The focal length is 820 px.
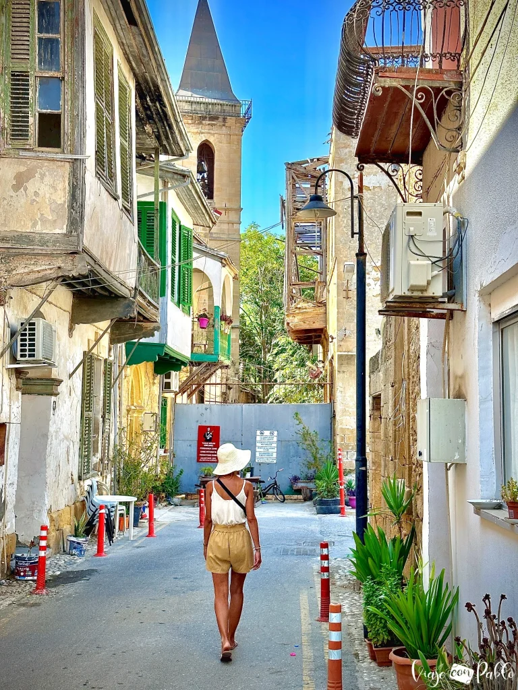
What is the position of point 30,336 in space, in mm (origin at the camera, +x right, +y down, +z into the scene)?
(-3073, -113, 10984)

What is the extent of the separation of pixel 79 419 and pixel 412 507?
25.6 ft

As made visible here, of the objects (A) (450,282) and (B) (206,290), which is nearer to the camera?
(A) (450,282)

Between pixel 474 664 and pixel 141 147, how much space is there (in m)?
13.1

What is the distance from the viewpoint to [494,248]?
17.7 ft

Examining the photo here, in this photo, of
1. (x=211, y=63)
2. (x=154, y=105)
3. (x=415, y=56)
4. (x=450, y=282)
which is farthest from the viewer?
(x=211, y=63)

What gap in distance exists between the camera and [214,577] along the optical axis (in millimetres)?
7324

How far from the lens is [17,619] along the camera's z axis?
8930 mm

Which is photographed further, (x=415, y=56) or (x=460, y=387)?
(x=415, y=56)

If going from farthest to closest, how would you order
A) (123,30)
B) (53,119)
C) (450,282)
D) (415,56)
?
1. (123,30)
2. (53,119)
3. (415,56)
4. (450,282)

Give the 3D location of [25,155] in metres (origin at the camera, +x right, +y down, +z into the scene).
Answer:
(-2.72, -2.22, 9.53)

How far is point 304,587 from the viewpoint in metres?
10.8

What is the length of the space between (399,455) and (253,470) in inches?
599

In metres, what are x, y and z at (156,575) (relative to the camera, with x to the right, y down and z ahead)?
(-1.47, 3.28, 11.62)

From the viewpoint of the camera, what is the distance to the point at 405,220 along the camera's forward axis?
631cm

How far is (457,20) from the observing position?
7887mm

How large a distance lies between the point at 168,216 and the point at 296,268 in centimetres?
1157

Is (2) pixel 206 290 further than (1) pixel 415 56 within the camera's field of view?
Yes

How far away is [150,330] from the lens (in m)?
16.3

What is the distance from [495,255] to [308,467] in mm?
19242

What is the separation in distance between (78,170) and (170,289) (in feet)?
31.6

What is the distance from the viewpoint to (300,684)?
6.64 meters
